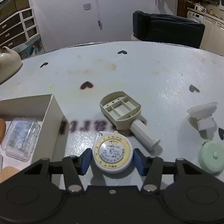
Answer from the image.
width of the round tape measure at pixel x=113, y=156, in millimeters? 43
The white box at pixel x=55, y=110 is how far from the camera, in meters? 0.181
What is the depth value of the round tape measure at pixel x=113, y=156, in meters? 0.129
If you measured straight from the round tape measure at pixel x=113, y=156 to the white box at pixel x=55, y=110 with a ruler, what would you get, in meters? 0.115
